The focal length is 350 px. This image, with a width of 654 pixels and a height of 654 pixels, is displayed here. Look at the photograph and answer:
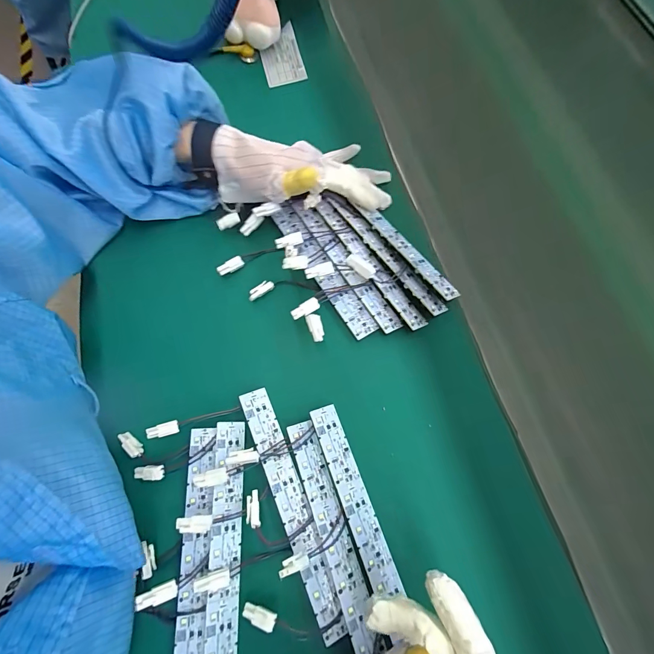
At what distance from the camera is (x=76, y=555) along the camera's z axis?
19.2 centimetres

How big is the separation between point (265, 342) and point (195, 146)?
0.649 feet

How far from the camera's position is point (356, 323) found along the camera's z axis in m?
0.328

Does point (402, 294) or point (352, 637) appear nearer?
point (352, 637)

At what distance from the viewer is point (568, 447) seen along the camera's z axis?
302 millimetres

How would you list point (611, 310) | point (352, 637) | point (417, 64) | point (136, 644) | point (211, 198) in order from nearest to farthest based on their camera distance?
point (352, 637) < point (136, 644) < point (211, 198) < point (611, 310) < point (417, 64)

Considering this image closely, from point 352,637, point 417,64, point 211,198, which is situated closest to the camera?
point 352,637

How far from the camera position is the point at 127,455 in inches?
11.82

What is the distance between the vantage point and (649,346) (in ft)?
1.439

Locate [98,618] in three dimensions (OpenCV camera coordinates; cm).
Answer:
(-13.8, 17.6, 21.2)

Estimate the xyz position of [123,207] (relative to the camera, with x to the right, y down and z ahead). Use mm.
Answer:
(-198, -117, 342)

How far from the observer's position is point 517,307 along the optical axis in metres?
0.498

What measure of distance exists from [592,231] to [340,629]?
51.4 centimetres

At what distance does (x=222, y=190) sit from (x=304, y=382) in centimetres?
20.6

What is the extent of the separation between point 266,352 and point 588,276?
43.3 cm

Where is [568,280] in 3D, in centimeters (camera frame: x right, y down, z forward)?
(32.6, -6.3, 47.3)

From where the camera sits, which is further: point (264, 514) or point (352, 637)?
point (264, 514)

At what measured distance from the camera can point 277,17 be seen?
42.8 centimetres

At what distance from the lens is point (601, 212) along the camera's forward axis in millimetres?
440

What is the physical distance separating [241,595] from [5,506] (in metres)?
0.178

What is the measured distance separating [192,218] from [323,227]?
5.72 inches

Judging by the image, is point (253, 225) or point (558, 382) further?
point (558, 382)

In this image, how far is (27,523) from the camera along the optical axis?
16.9 centimetres
